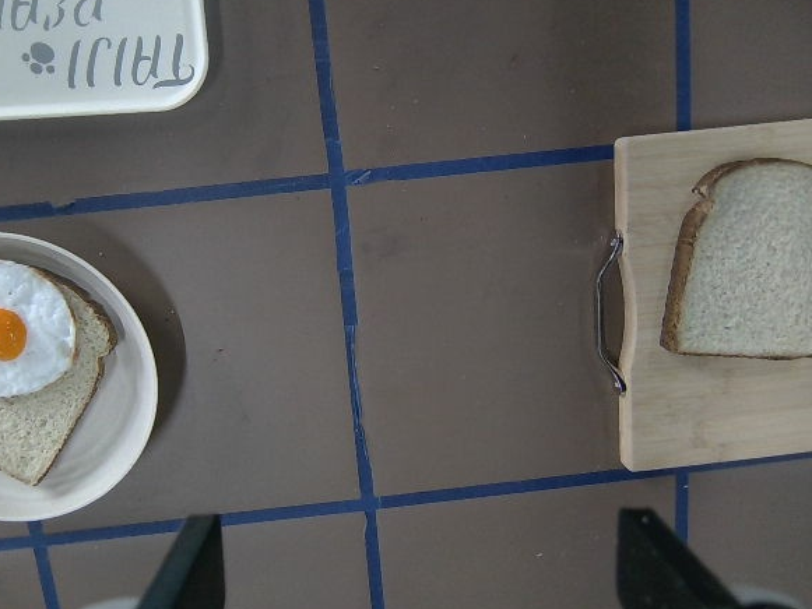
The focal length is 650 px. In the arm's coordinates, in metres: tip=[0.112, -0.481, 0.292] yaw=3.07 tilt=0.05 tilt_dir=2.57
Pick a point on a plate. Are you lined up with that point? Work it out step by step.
Plate: pixel (108, 439)
Going straight down, the gripper lands at: (367, 317)
Error right in the picture ≈ -0.184 m
Error up in the picture ≈ -0.079 m
Picture right, in the arm's axes = (cos(yaw), sin(yaw)) = (cos(3.07), sin(3.07)) = (-0.997, 0.072)
Picture up, in the arm's axes = (-sin(yaw), cos(yaw)) = (-0.072, -0.997)
Move = error right · picture right + error up · picture up = -0.184 · (-0.997, 0.072) + (-0.079) · (-0.072, -0.997) = (0.189, 0.066) m
Target = tip + move = (0.112, -0.481) + (0.189, 0.066) = (0.301, -0.415) m
Distance to move = √(0.189² + 0.066²) = 0.200 m
Lined up (within 0.02 m)? 0.200 ≥ 0.02, so no
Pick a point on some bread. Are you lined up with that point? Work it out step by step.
Bread: pixel (738, 302)
Going straight down, the gripper lands at: (367, 317)
Error right in the picture ≈ 0.251 m
Error up in the picture ≈ 0.007 m
Picture right, in the arm's axes = (cos(yaw), sin(yaw)) = (cos(3.07), sin(3.07)) = (-0.997, 0.072)
Picture up, in the arm's axes = (-sin(yaw), cos(yaw)) = (-0.072, -0.997)
Move = error right · picture right + error up · picture up = 0.251 · (-0.997, 0.072) + 0.007 · (-0.072, -0.997) = (-0.251, 0.011) m
Target = tip + move = (0.112, -0.481) + (-0.251, 0.011) = (-0.139, -0.470) m
Distance to move = √((-0.251)² + 0.011²) = 0.251 m
Lined up (within 0.02 m)? 0.251 ≥ 0.02, so no
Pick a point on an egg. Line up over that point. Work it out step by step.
Egg: pixel (3, 327)
Going straight down, the gripper lands at: (367, 317)
Error right in the picture ≈ -0.234 m
Error up in the picture ≈ 0.007 m
Picture right, in the arm's axes = (cos(yaw), sin(yaw)) = (cos(3.07), sin(3.07)) = (-0.997, 0.072)
Picture up, in the arm's axes = (-sin(yaw), cos(yaw)) = (-0.072, -0.997)
Move = error right · picture right + error up · picture up = -0.234 · (-0.997, 0.072) + 0.007 · (-0.072, -0.997) = (0.233, -0.024) m
Target = tip + move = (0.112, -0.481) + (0.233, -0.024) = (0.345, -0.505) m
Distance to move = √(0.233² + (-0.024)²) = 0.234 m
Lined up before the move (within 0.02 m)? 0.234 ≥ 0.02, so no
